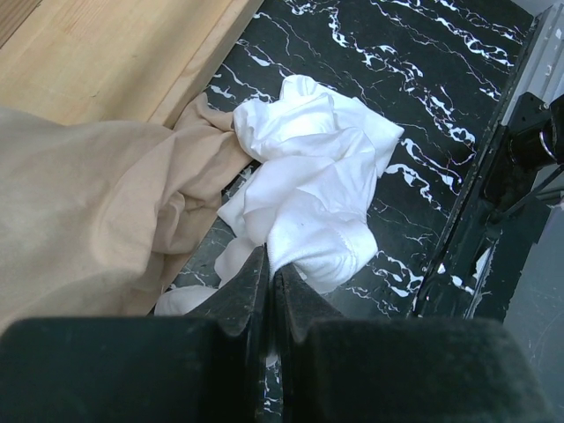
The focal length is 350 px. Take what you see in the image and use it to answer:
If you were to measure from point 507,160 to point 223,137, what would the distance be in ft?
1.382

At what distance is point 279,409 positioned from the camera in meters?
0.405

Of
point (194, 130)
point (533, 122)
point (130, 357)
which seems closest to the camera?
point (130, 357)

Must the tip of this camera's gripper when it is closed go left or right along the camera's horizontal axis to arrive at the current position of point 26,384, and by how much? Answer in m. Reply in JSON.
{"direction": "left", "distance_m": 0.020}

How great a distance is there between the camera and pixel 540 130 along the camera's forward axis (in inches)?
18.41

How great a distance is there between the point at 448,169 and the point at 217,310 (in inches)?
19.75

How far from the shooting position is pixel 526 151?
490mm

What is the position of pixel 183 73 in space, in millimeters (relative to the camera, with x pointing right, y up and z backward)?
(-105, 161, -395)

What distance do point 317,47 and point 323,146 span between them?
0.184 m

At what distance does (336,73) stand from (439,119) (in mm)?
169

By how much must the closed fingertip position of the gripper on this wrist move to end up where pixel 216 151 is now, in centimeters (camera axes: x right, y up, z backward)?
(-6.5, 8.9, -24.1)

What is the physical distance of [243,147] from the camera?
1.378ft

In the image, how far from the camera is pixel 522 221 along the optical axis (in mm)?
508

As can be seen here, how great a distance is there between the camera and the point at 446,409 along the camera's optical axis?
0.094 ft

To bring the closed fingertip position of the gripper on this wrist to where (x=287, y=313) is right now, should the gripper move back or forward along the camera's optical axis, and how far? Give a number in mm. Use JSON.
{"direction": "back", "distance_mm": 69}

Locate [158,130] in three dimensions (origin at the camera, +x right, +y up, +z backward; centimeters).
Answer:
(-12.6, 8.9, -37.0)

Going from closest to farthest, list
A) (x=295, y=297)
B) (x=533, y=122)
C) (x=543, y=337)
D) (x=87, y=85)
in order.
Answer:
(x=295, y=297)
(x=87, y=85)
(x=543, y=337)
(x=533, y=122)

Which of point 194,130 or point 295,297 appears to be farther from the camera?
point 194,130

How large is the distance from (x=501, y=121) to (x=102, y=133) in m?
0.559

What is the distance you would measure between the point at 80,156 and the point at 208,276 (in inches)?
7.49

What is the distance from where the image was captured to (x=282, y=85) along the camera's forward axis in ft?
1.503

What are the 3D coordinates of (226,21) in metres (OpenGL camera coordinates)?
(-0.060, 0.232, -0.415)

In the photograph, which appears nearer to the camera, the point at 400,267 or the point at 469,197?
the point at 400,267

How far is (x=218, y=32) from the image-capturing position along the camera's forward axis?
41.1 cm

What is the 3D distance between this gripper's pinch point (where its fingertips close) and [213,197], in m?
0.277

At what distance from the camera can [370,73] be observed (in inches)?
19.67
